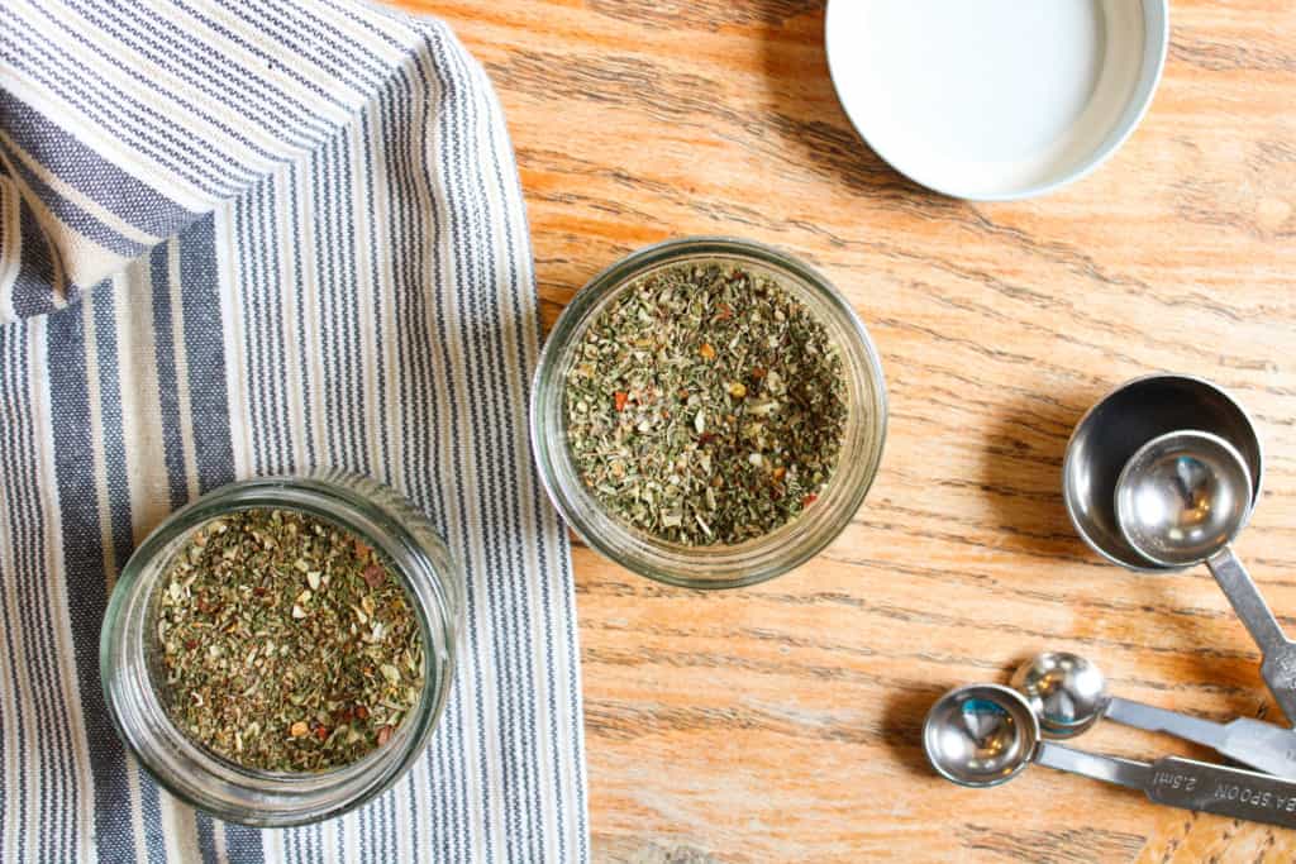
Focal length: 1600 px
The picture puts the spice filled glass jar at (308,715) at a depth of 30.9 cm.
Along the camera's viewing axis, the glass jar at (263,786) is 31.1 cm out.
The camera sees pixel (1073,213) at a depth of 33.2 cm.
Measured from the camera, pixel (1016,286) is 33.3 cm away.
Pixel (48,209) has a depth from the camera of 30.4 cm.
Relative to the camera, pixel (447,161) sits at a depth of 31.7 cm.
